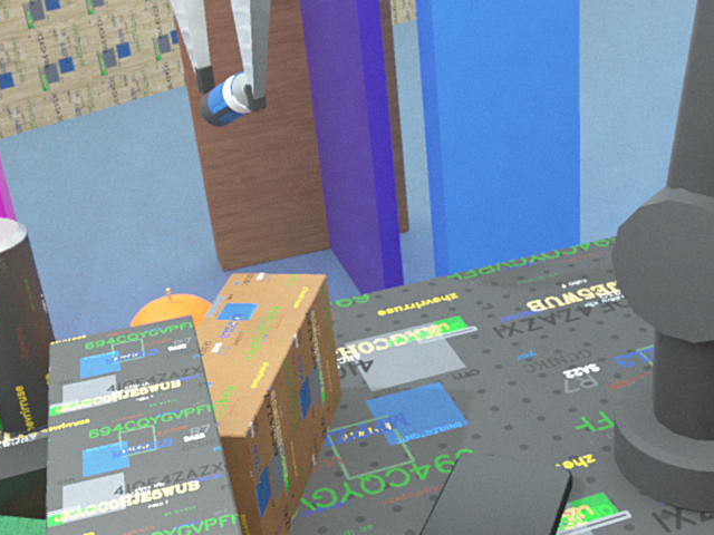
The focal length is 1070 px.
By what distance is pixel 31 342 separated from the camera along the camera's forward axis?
2.218 ft

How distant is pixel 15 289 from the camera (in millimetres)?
658

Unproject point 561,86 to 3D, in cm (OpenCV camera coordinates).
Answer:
(35.2, -31.2, 182.7)

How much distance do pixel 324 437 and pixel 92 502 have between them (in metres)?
0.301

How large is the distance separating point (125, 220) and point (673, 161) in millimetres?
2354

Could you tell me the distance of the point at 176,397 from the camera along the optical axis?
1.383 ft

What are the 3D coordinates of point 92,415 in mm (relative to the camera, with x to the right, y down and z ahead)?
(-102, 57, 417)

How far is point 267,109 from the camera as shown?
2302 mm

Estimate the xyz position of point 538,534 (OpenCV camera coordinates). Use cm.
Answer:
(9.5, 14.0, 55.6)

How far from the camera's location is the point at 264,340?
0.597 meters

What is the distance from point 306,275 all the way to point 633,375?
223mm

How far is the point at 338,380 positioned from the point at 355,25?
1.247 metres

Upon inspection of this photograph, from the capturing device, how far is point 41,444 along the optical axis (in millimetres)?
614

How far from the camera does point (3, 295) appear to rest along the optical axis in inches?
25.78

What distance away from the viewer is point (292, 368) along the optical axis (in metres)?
0.595

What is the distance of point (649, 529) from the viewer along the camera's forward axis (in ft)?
1.842

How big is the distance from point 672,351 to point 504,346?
19.3 centimetres
